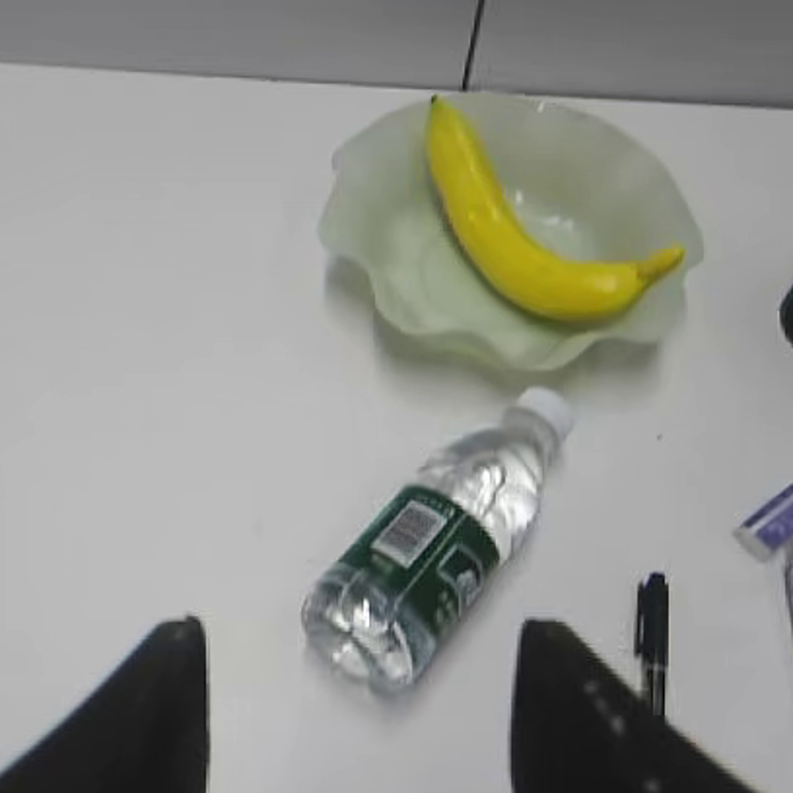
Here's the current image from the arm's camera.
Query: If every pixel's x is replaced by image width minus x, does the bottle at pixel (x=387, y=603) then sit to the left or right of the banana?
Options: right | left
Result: right
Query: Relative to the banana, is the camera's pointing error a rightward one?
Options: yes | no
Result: no
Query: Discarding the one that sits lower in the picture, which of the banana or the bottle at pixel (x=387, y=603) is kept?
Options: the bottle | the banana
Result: the banana
